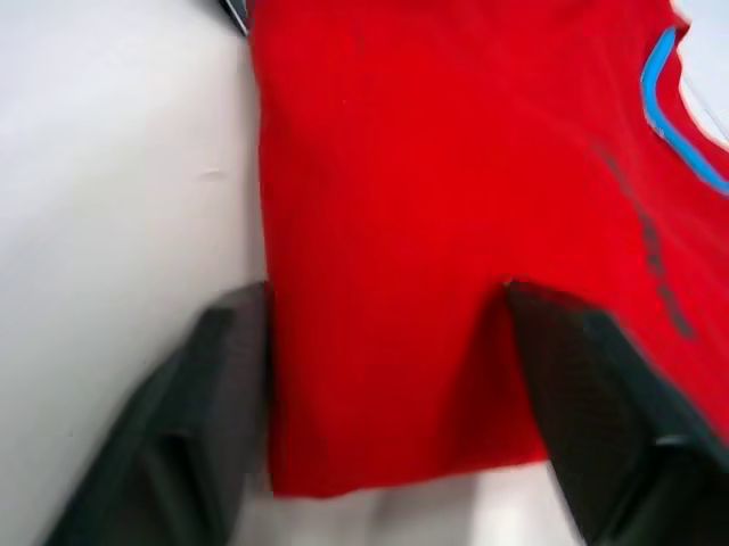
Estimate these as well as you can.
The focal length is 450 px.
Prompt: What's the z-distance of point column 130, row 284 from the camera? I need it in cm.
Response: 9.1

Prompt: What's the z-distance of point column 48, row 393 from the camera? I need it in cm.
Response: 7.8

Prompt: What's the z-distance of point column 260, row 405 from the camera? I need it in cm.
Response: 7.8

